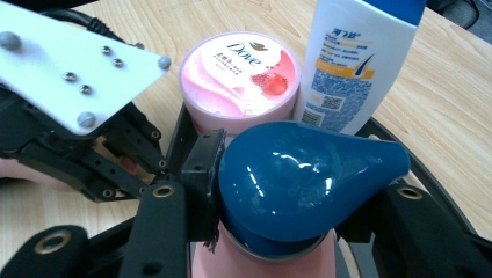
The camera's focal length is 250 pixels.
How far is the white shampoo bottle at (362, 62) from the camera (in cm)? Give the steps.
Real size ≈ 5.6 cm
Opposite edges: (306, 50), (399, 70)
Size in the image = sqrt((399 - 306)^2 + (70 - 50)^2) = 95 px
Depth = focal length * real size / size in the image = 250 * 5.6 / 95 = 14.7 cm
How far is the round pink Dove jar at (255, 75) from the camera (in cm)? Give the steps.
Real size ≈ 9.3 cm
Opposite edges: (184, 98), (297, 63)
Size in the image = sqrt((297 - 184)^2 + (98 - 63)^2) = 118 px
Depth = focal length * real size / size in the image = 250 * 9.3 / 118 = 19.7 cm
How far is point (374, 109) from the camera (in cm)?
18.3
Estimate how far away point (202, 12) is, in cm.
36.7
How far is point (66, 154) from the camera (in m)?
0.145
